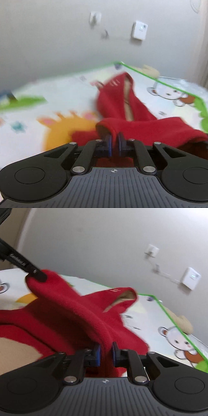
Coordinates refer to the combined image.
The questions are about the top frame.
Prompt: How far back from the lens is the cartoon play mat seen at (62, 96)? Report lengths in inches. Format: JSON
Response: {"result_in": 21.6}

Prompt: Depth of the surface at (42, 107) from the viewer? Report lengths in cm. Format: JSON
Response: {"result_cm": 45.0}

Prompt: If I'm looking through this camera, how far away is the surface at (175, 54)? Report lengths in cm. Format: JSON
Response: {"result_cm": 106.4}

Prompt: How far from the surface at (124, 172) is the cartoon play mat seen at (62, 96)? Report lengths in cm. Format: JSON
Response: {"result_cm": 53.8}

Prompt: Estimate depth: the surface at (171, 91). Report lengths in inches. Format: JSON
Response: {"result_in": 21.8}

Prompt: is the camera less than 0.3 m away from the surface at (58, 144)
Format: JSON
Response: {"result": true}

